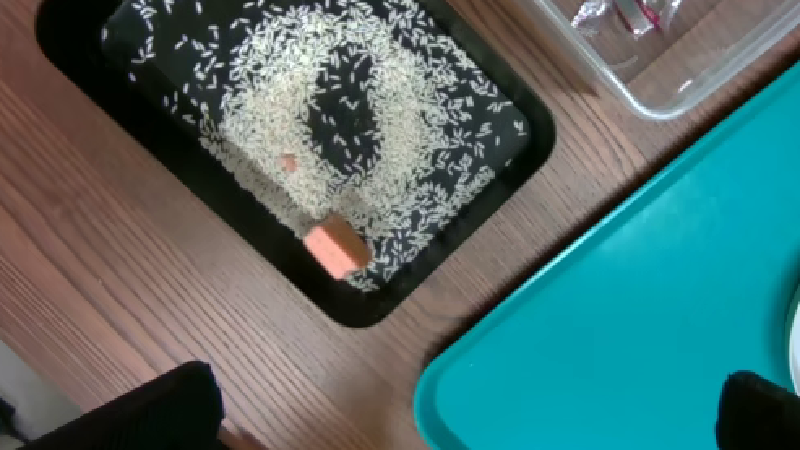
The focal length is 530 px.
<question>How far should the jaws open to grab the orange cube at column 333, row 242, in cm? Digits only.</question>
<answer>3.6</answer>
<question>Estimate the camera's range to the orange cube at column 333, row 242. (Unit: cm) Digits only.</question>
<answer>32.1</answer>
